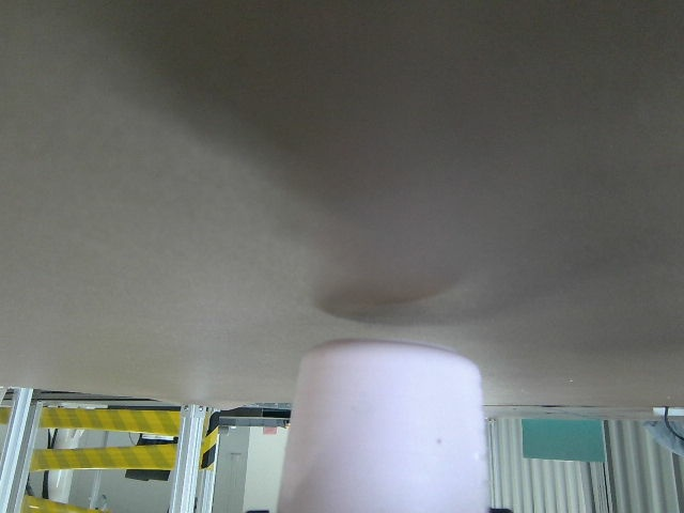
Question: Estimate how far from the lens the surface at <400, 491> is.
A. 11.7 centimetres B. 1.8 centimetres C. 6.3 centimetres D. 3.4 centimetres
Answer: A

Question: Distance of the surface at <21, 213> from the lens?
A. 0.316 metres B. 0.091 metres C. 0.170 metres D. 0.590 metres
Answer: B

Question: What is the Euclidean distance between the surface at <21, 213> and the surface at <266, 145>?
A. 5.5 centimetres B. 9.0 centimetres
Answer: A

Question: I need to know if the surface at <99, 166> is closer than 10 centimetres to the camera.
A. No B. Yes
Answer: B

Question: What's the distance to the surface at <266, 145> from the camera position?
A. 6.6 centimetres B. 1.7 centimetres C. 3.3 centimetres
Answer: A

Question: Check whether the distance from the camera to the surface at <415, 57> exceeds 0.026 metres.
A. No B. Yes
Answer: B

